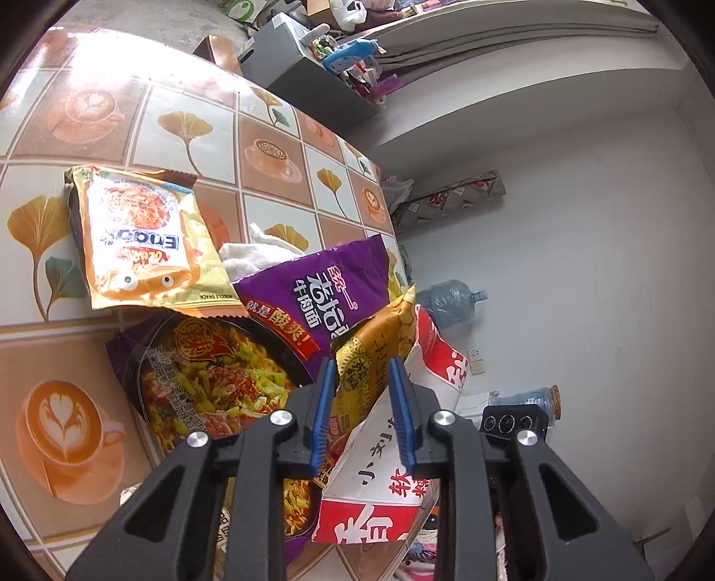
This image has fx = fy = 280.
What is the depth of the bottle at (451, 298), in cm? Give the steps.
True size ≈ 24.8 cm
Edges: (447, 281), (459, 324)
Size in the image = √((459 − 447)² + (324 − 281)²) = 45 px
Distance from the camera = focal length × true size / size in the image = 280 × 24.8 / 45 = 154.3 cm
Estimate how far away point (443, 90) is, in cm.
96.7
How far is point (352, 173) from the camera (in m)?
0.378
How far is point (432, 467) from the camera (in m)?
0.064
